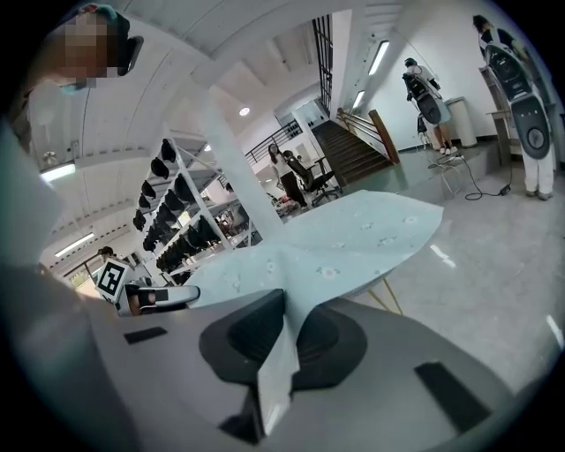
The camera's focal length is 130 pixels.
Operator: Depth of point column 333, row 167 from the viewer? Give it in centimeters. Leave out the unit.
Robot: 280
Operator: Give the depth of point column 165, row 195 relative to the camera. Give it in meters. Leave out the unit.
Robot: 1.05
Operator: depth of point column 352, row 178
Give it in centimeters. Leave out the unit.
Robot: 290
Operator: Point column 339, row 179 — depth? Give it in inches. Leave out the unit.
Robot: 112
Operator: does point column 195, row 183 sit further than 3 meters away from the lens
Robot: no
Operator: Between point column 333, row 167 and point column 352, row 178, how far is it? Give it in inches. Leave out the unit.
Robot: 22
